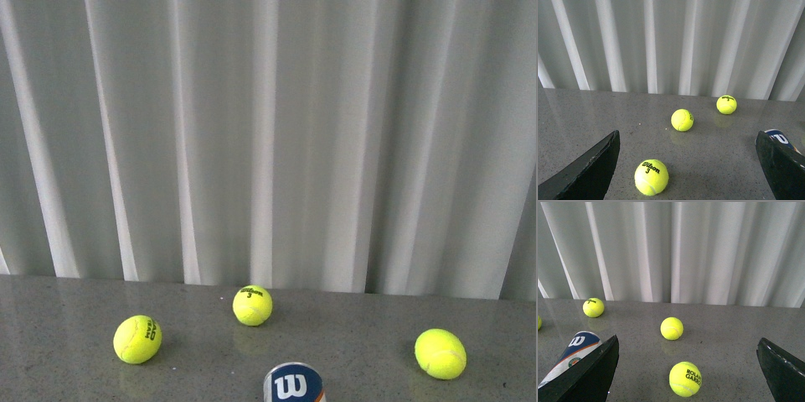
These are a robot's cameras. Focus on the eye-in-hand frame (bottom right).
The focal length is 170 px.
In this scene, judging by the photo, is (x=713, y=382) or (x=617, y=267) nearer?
(x=713, y=382)

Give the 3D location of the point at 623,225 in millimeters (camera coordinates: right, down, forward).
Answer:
(-165, -268, 563)

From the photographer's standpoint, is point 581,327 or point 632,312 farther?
point 632,312

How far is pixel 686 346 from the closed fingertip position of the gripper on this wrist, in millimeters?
398

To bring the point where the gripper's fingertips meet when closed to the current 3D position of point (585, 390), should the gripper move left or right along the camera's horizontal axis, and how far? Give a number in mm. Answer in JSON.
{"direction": "left", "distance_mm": 44}

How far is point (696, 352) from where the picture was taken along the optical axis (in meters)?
0.466

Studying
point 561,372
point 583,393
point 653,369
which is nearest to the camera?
point 583,393

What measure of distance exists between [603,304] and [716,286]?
44.1 centimetres

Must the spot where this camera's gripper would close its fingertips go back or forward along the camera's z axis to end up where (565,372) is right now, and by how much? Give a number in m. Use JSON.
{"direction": "back", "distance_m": 0.032}

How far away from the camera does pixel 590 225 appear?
535 mm

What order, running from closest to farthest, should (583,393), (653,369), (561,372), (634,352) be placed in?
(583,393) < (561,372) < (653,369) < (634,352)

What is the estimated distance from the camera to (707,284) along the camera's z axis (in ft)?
2.237

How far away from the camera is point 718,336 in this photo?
52.9 centimetres

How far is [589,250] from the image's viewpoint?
618 millimetres

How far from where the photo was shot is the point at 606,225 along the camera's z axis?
54.7 cm

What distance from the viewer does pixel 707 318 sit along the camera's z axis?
24.14 inches

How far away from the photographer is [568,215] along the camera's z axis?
0.549 m

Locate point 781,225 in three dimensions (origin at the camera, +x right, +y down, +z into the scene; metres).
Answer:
(0.353, -0.254, 0.529)

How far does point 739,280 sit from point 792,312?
0.242 meters

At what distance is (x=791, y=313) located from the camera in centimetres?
64.9

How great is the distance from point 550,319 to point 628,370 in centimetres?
39.1

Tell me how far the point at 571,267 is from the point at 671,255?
15.01 inches

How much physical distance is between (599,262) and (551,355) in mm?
337

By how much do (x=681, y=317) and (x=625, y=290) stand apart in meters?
0.268

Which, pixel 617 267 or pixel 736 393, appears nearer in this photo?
pixel 736 393

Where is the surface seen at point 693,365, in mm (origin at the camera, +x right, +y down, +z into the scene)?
(47, 134, 359)

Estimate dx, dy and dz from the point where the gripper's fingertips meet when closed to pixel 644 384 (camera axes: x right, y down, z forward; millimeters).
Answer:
(-70, 161, 274)
